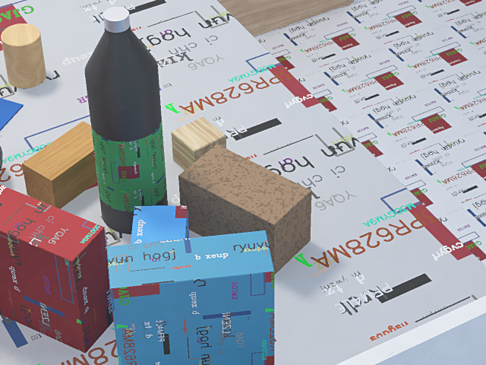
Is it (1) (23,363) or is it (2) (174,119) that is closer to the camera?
(1) (23,363)

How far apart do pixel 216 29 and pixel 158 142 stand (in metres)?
0.461

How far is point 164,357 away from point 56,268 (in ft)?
0.541

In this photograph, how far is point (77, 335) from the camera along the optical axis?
1482 mm

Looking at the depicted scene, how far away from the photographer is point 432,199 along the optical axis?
264.2cm

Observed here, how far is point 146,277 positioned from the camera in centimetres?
129.2

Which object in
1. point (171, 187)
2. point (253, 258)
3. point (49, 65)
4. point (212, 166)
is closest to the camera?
point (253, 258)

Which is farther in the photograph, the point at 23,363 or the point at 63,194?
the point at 63,194

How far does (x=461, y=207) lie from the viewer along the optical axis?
2.622 metres

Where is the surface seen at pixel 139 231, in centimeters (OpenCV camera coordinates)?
(-12.6, 5.9, 154.1)

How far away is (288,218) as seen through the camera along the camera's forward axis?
1.556 metres

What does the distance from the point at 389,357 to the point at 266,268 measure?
0.527 ft

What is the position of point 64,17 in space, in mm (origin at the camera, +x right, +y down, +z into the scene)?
(-284, -263, 2024)

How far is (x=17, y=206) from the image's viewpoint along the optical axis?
4.803 feet

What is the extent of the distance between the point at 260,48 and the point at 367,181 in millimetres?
341

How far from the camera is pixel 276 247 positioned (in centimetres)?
156.1

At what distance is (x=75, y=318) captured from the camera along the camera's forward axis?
1.463 m
